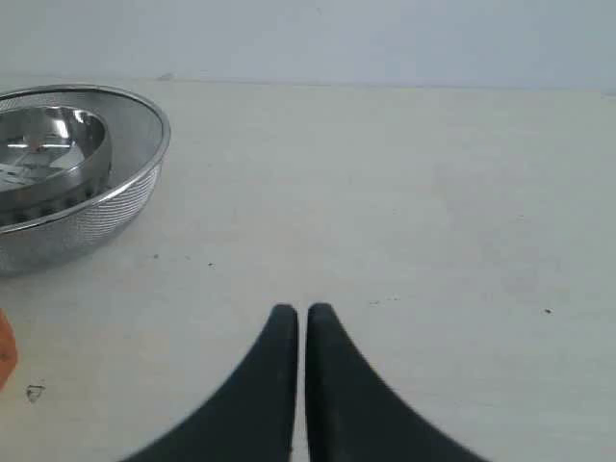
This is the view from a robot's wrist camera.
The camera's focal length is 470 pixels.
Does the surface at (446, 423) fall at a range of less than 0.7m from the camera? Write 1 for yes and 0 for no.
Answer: 1
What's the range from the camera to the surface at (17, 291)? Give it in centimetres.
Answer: 35.8cm, roughly.
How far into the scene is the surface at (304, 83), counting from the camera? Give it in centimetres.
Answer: Roughly 67.5cm.
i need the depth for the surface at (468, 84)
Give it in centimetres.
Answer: Around 66.9cm.
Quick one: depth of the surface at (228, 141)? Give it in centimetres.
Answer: Maybe 55.0cm.
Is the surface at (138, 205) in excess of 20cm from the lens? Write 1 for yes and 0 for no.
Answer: 1
